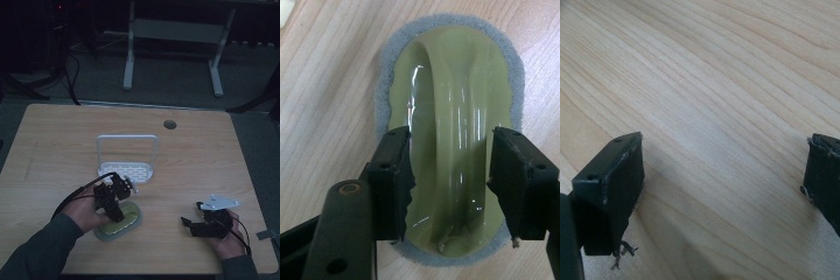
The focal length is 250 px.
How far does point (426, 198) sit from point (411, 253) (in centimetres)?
5.2

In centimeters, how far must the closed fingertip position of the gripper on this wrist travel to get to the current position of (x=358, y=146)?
6.7

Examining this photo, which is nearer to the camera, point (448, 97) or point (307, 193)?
point (448, 97)

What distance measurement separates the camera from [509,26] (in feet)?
0.485

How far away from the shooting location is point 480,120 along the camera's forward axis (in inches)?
3.68

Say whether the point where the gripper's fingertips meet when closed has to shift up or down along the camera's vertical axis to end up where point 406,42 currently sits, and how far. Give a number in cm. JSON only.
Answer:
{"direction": "up", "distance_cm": 5.1}

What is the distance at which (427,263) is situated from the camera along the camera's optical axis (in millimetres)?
141

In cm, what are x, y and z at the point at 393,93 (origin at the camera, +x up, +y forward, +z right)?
(2.0, 11.0, -1.1)

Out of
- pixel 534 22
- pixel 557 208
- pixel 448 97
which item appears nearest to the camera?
pixel 557 208

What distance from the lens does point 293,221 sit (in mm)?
161

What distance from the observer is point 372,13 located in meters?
0.148

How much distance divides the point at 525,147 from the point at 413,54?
0.055 m

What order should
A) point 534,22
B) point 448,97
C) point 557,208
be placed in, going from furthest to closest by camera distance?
point 534,22
point 448,97
point 557,208

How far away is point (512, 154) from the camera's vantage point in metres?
0.083

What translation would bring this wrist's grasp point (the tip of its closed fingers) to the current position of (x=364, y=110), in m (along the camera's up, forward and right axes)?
(0.025, 0.041, -0.047)

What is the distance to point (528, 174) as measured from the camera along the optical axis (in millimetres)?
74

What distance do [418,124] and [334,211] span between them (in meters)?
0.052

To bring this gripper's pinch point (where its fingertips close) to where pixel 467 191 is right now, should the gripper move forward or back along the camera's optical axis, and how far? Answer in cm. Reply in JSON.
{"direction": "back", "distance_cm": 1.8}

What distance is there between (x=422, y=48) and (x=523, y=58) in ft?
0.268

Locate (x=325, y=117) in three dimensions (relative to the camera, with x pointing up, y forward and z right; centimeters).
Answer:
(1.4, 15.4, -5.7)

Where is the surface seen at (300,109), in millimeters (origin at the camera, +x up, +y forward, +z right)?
(19, 154, -72)

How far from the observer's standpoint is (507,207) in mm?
87

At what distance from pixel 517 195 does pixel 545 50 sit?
0.360 feet

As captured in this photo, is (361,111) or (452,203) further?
(361,111)

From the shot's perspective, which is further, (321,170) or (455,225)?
(321,170)

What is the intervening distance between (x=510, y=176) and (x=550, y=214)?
0.054 feet

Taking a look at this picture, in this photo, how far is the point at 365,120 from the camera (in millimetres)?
154
